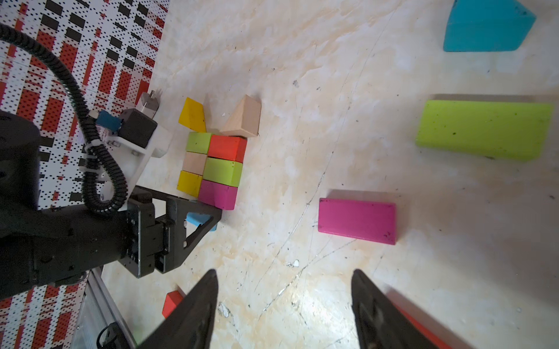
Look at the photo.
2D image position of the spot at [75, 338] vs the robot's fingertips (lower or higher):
lower
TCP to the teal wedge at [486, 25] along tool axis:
9cm
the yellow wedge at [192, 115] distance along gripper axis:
25cm
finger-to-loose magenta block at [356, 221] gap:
9cm
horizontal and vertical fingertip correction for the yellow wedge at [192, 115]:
left by 14cm and up by 2cm
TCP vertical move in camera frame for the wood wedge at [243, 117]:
up
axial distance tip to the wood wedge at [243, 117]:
17cm
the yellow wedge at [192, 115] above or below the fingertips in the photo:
above
